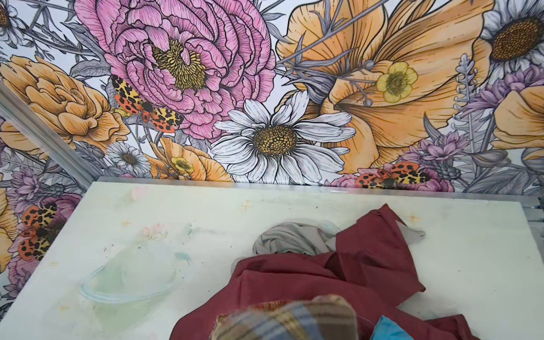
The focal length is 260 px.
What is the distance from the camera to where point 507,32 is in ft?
1.168

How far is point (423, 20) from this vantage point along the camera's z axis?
1.201ft

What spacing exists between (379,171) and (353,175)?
0.059m

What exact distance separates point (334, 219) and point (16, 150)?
80.9 cm

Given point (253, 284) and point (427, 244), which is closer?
point (253, 284)

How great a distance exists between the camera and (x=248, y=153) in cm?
62.3

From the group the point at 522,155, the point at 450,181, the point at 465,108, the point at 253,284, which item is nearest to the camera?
the point at 253,284

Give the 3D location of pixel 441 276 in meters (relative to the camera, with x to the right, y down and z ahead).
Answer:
(0.313, 0.184, 0.460)

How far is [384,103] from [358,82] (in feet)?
0.201

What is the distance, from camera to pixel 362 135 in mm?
520

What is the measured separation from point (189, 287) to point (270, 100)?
0.399 m

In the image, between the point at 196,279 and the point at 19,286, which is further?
the point at 19,286

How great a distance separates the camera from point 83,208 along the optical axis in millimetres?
736

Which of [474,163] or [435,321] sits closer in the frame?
[435,321]

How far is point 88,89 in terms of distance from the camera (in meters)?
0.583

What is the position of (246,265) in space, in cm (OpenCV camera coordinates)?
(-4.6, 16.1, 44.8)

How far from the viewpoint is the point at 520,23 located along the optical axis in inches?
13.68

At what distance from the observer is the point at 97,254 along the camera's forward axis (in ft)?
2.062

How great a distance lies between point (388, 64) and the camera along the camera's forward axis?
1.361 ft

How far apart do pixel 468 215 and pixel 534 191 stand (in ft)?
0.493

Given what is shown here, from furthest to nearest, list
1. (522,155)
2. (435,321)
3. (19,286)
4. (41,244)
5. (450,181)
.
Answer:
(41,244) → (19,286) → (450,181) → (522,155) → (435,321)

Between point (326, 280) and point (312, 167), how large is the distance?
278 millimetres

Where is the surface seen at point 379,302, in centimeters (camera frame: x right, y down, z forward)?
(16.3, 18.8, 37.3)
